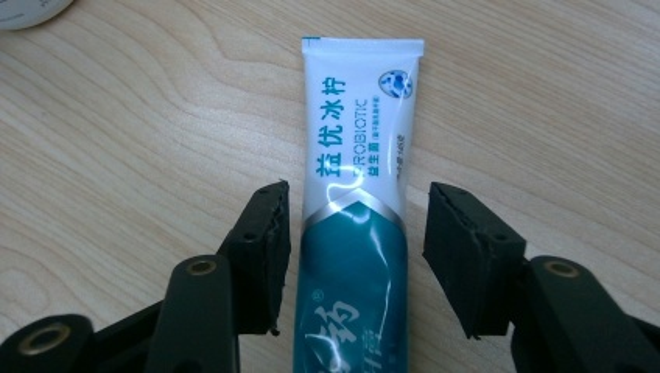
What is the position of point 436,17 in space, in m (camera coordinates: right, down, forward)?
(0.044, -0.069, 0.138)

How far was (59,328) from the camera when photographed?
54mm

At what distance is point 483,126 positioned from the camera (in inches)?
4.99

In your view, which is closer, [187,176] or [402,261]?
[402,261]

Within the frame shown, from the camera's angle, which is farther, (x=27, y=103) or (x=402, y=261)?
(x=27, y=103)

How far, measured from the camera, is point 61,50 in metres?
0.149

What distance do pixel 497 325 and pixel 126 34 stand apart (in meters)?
0.176

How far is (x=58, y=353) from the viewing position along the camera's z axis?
4.9 cm

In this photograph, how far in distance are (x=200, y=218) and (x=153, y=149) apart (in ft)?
0.116

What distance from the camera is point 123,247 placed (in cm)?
12.7

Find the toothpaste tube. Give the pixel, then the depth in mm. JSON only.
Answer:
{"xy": [360, 163], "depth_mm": 108}

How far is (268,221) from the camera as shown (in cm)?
7.7

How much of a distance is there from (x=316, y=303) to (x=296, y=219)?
31 mm

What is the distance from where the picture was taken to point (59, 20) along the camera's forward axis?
153 millimetres

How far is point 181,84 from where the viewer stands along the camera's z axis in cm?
14.1

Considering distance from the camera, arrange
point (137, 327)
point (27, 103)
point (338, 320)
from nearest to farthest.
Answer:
point (137, 327), point (338, 320), point (27, 103)

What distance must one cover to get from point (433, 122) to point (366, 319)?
0.076m

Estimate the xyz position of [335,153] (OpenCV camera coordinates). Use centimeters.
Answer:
(0.2, -1.1, 10.9)
